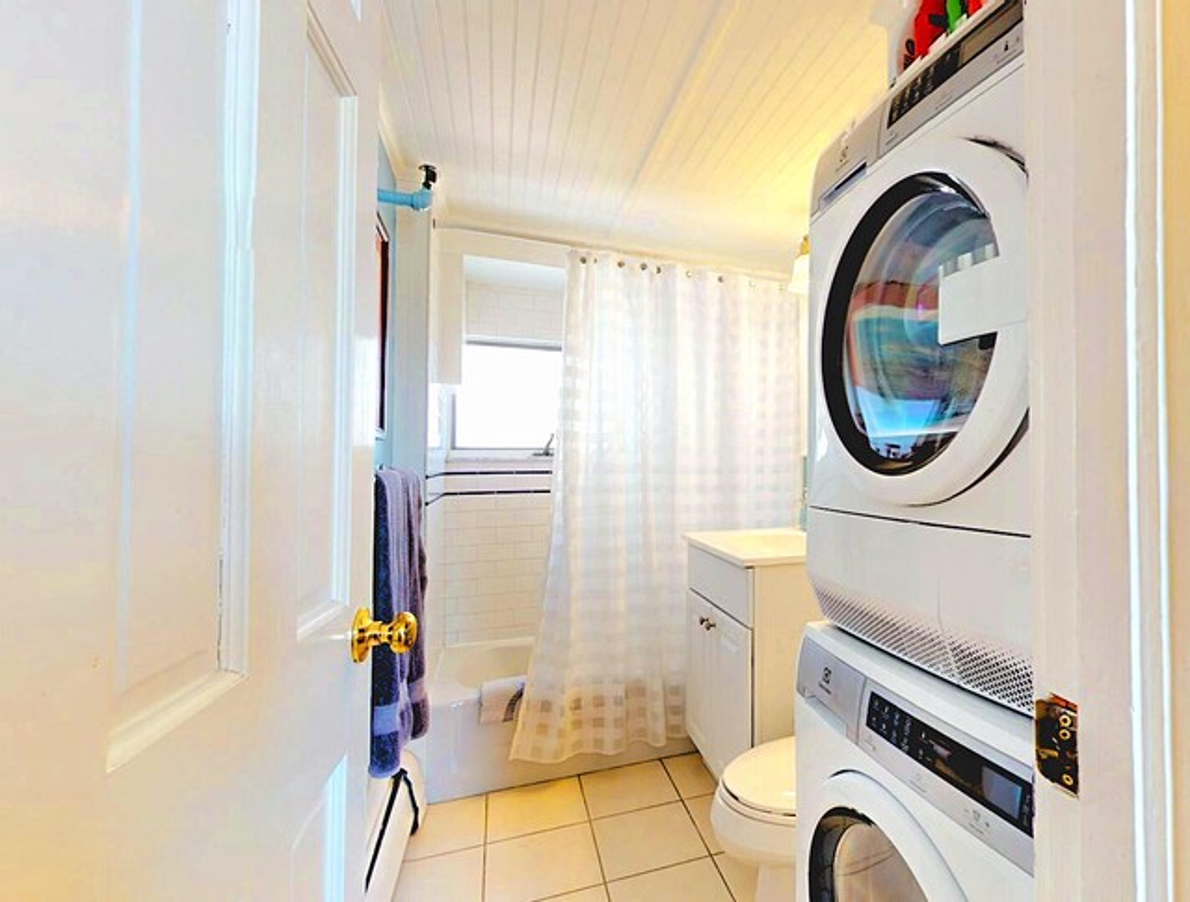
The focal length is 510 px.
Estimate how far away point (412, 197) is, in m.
1.422
